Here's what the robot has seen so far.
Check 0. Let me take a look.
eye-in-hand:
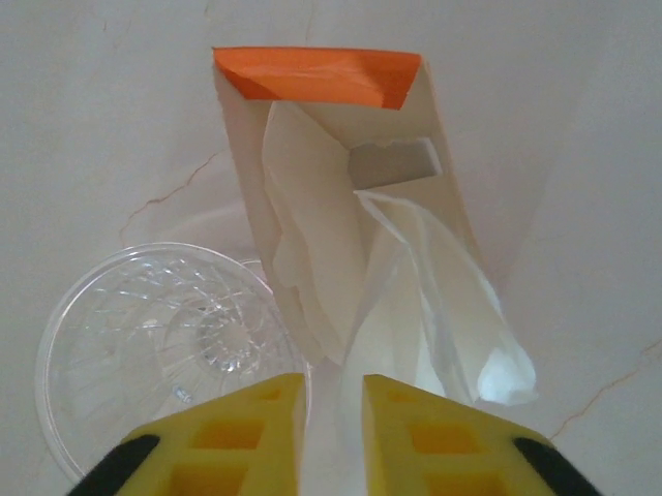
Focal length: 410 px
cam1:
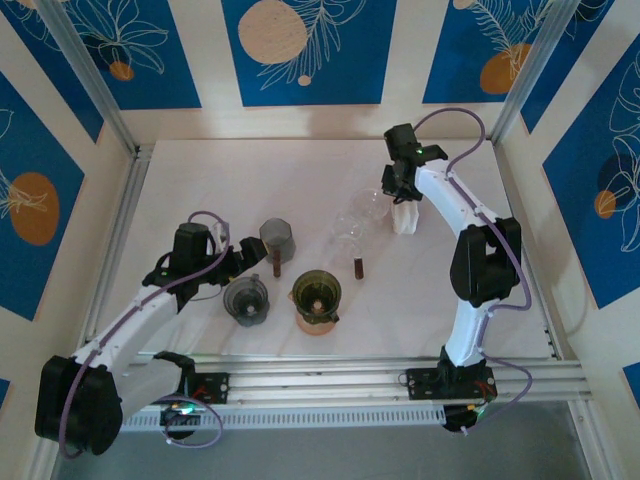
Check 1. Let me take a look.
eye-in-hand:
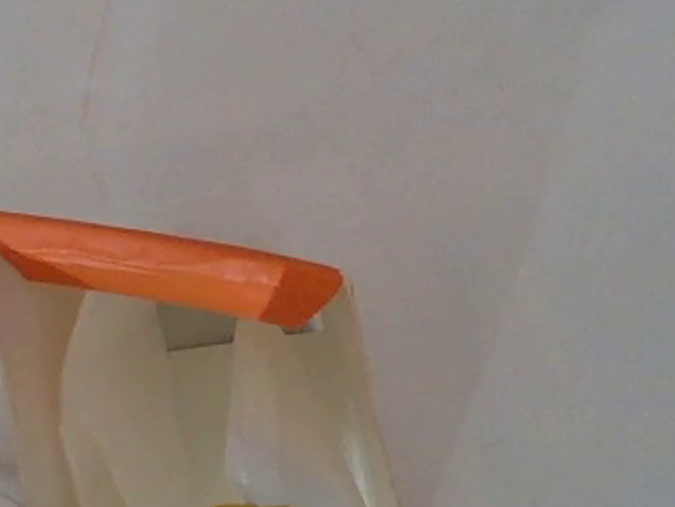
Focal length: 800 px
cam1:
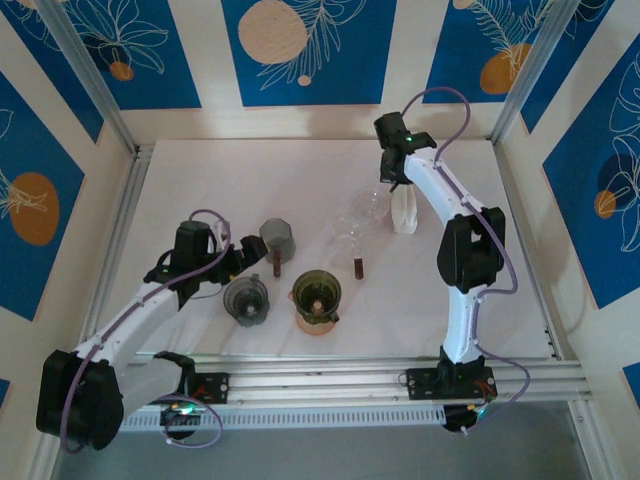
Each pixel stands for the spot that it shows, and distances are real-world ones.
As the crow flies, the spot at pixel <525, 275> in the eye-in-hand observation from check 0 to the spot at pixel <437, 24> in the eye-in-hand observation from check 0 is 0.145 m.
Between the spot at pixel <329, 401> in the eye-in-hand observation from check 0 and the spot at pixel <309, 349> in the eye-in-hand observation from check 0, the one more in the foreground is the spot at pixel <309, 349> in the eye-in-hand observation from check 0.
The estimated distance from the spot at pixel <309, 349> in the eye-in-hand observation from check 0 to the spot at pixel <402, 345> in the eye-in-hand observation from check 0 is 0.087 m.
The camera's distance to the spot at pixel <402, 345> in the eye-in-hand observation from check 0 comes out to 0.216 m.
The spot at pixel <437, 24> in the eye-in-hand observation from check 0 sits 0.220 m from the camera.
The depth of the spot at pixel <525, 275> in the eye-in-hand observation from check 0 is 0.218 m.
